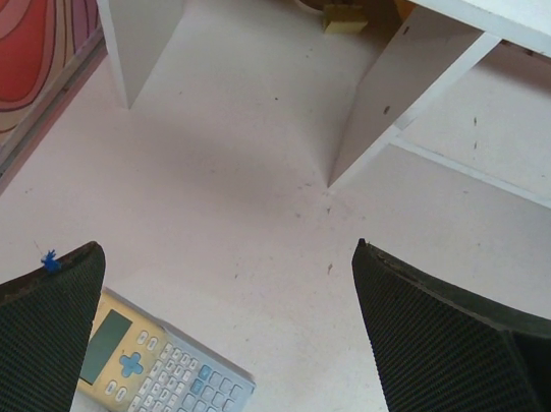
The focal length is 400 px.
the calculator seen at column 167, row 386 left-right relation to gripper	left
